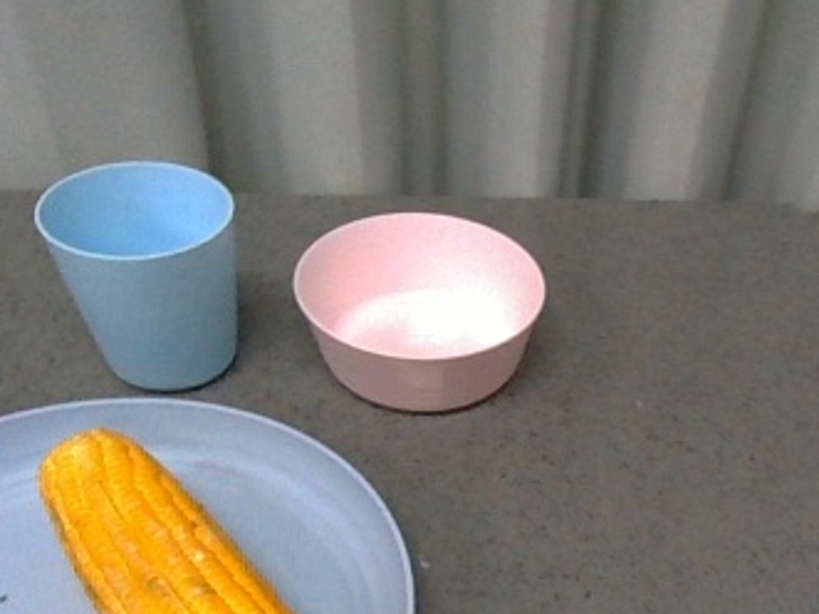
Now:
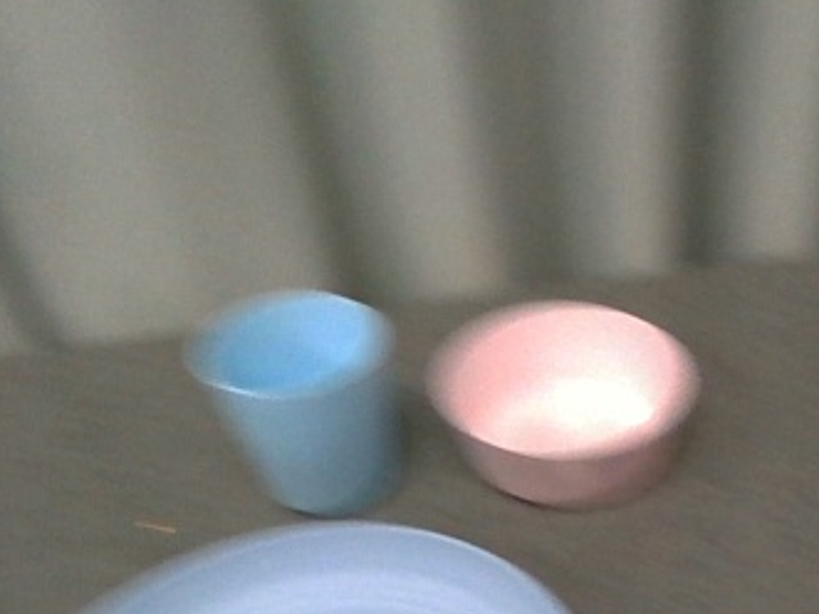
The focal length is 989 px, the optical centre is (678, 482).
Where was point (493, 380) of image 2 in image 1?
[352, 278]
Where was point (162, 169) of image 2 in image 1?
[16, 11]
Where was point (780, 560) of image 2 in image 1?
[613, 486]
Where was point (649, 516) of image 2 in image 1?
[491, 430]
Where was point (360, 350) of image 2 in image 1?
[208, 227]
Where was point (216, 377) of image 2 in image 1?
[56, 236]
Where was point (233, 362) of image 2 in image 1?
[76, 224]
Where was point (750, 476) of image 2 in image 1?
[598, 405]
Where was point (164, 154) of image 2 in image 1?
out of view
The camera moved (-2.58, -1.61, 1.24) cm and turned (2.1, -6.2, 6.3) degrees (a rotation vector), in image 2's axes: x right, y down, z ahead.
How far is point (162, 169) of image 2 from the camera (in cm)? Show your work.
Same point in image 1: (16, 11)
Lens distortion: too large to triangulate
Depth by eye ~ 52.3 cm
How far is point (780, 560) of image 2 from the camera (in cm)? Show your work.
Same point in image 1: (613, 486)
Lens distortion: small
Without the rotation = (613, 486) rotated by (-2.1, 6.2, -6.3) degrees = (723, 523)
Shift in x = 723 - 780 = -57 px
Pixels from centre = 723 - 678 = 45 px
Depth = (focal length * move right - pixels from centre * move ahead) / shift = (989 * (-2.58) - 45 * 1.24) / (-57) = (-2551.62 - 55.8) / (-57) = -2607.42 / (-57) = 45.7 cm
